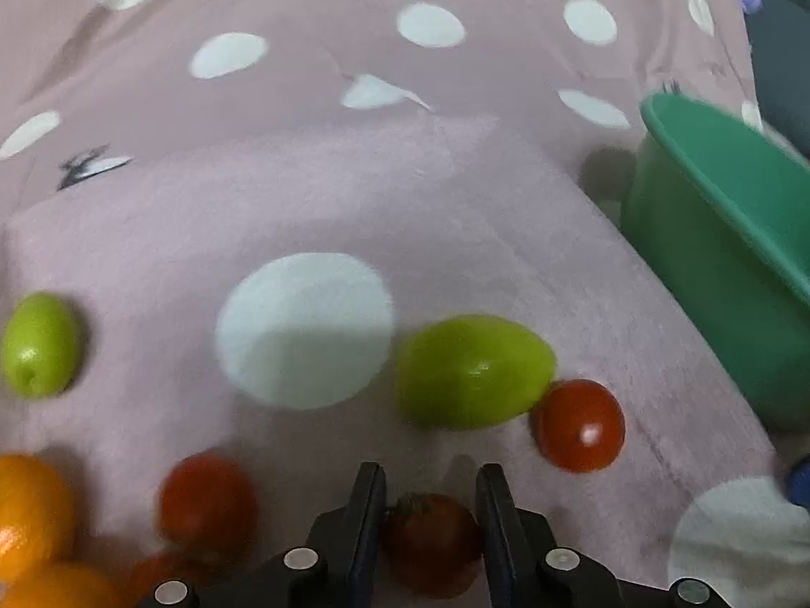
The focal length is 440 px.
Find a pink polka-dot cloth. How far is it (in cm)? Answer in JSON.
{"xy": [294, 162], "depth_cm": 18.1}
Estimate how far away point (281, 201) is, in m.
0.180
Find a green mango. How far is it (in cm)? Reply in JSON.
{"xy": [475, 372], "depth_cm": 12.1}
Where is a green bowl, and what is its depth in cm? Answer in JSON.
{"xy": [770, 276], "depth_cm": 10.8}
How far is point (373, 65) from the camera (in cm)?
29.9
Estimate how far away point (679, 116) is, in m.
0.195
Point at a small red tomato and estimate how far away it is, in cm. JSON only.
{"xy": [434, 544], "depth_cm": 10.3}
